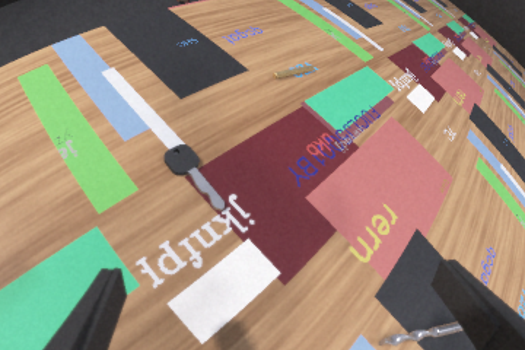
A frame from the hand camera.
- Alignment to the key, two components please: lateral and vertical. Give it in centimeters.
- 4.2 centimeters to the left, 0.4 centimeters up
- Seen from my wrist camera, is the driver bit at 293,72 above or below my line, and how far? Give it in centimeters.
- 5.5 centimeters up
- the move, not forward, that aims the claw at the drill bit at 422,334? Give it in centimeters.
- 9.6 centimeters to the right, 7.8 centimeters down
- Across and up/down, how far is the spot at pixel 503,298 from where the TCP is pointing? Give it in centimeters.
- 21.1 centimeters to the right, 9.6 centimeters down
- After a 16 centimeters push forward along its pointing axis, is the end effector still shy of the driver bit at 293,72?
- Yes
- Give me the side offset to the spot at pixel 150,194, measured from the fingertips. Give it in centimeters.
- 6.3 centimeters to the left
